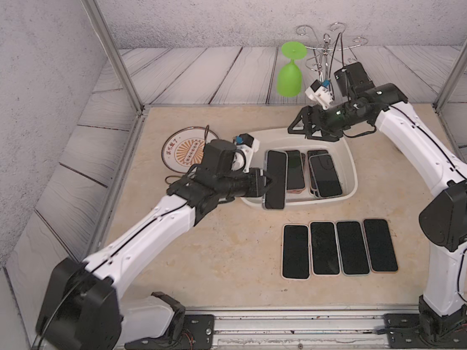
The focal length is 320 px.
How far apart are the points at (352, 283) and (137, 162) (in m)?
0.768
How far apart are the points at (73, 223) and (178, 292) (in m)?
0.349
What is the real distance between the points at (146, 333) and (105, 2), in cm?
88.4
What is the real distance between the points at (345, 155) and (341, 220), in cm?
19.8
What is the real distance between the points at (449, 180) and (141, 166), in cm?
91.0
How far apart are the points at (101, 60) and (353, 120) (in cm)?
83.0
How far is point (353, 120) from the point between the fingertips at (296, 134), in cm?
16.5
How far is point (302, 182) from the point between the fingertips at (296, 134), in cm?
22.4
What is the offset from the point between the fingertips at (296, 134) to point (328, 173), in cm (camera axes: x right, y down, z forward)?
11.2, 12.4, 17.1
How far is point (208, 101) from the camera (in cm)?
126.8
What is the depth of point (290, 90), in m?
1.001
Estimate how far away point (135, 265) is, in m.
0.465
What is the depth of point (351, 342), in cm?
73.7
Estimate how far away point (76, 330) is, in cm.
41.5
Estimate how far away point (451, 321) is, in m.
0.642
